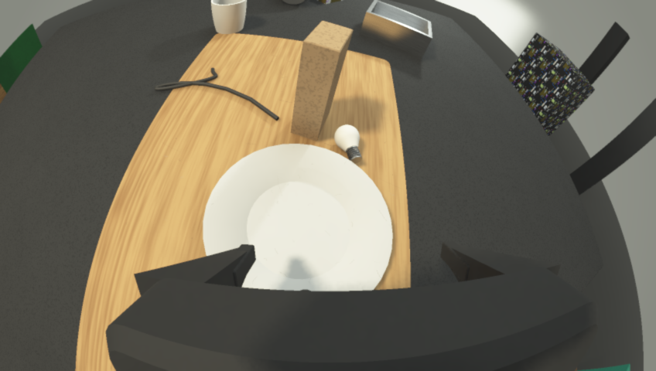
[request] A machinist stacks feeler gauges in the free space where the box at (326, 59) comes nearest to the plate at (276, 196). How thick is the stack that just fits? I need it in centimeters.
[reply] 1.6
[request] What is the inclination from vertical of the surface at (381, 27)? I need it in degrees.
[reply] 0
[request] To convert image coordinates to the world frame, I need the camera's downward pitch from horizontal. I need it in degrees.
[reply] 59
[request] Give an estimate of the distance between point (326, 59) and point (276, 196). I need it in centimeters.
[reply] 11.1
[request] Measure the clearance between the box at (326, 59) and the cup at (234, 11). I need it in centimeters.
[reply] 18.7
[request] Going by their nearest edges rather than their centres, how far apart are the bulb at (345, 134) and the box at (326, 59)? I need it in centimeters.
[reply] 1.4
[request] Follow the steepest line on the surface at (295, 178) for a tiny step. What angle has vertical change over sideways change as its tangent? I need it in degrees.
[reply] 27
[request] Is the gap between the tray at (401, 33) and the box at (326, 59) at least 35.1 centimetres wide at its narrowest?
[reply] No.
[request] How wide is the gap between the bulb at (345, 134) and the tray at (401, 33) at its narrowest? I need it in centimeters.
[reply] 23.0
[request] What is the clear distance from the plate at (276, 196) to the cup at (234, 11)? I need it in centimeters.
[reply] 23.5
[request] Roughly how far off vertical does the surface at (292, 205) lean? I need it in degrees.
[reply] 90
